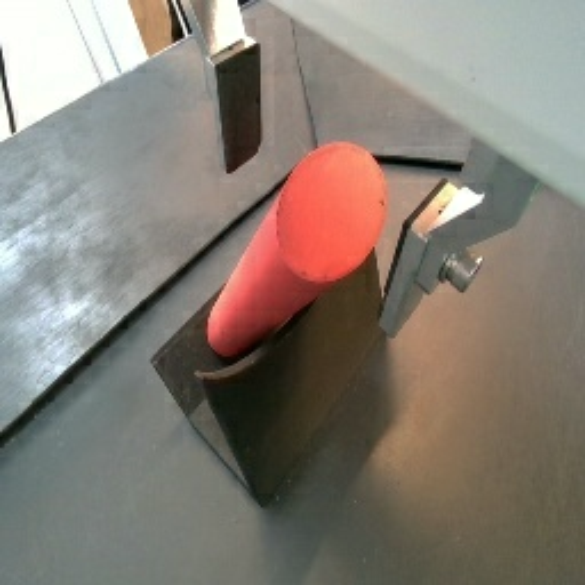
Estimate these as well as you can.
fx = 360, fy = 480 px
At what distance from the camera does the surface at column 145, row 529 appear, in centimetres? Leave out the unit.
20.5
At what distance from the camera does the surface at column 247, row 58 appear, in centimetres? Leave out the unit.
14.7
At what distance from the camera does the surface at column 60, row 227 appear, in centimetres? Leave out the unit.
35.6
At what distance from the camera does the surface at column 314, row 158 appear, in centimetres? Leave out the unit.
13.2
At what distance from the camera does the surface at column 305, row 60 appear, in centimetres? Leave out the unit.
51.1
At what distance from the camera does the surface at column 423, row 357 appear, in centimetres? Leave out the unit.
21.8
